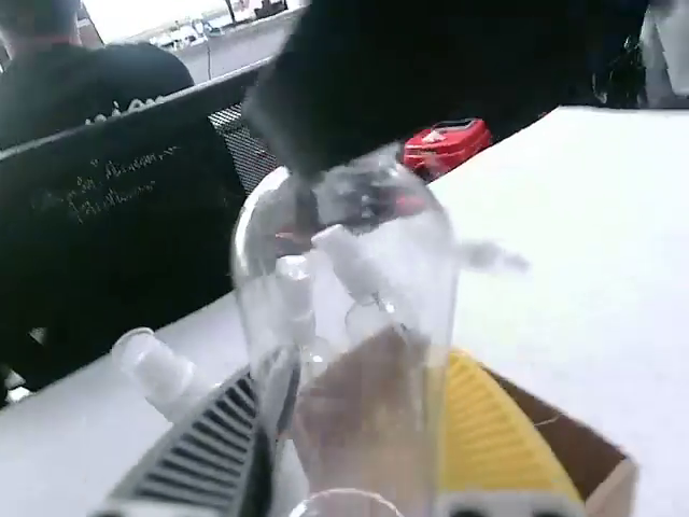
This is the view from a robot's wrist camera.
Query: Find the distance between the surface at [596, 179] and the surface at [467, 407].
Options: 673 mm | 1134 mm | 400 mm | 1911 mm
Result: 400 mm
Query: Find the distance between the surface at [557, 248] and the surface at [572, 283].
Options: 152 mm | 42 mm | 80 mm
Result: 42 mm
Query: Find the distance between the surface at [661, 335] and the surface at [165, 455].
Options: 83 mm | 159 mm | 43 mm | 304 mm
Result: 304 mm
Query: Is the surface at [533, 219] located more distant from the camera compared to the surface at [572, 283]?
Options: Yes | No
Result: Yes
Query: How far does the camera sit from the surface at [165, 455]?
Options: 36 mm | 61 mm | 175 mm | 104 mm
Result: 104 mm
